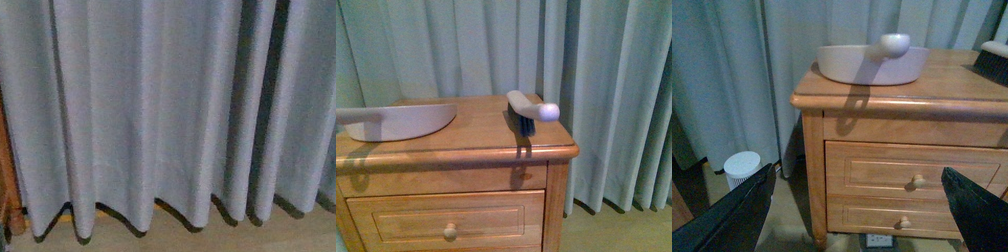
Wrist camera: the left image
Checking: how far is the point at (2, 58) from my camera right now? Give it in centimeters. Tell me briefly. The z-distance from the camera to the point at (2, 58) is 65.3 cm.
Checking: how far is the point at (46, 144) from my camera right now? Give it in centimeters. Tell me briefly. The z-distance from the camera to the point at (46, 144) is 76.8 cm.
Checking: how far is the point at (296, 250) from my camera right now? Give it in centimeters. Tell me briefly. The z-distance from the camera to the point at (296, 250) is 91.2 cm.
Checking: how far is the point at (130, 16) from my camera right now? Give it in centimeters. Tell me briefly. The z-distance from the camera to the point at (130, 16) is 71.3 cm.
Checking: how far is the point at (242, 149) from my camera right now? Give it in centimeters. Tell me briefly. The z-distance from the camera to the point at (242, 149) is 82.8 cm.
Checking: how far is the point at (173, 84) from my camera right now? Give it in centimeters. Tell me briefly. The z-distance from the camera to the point at (173, 84) is 78.1 cm.
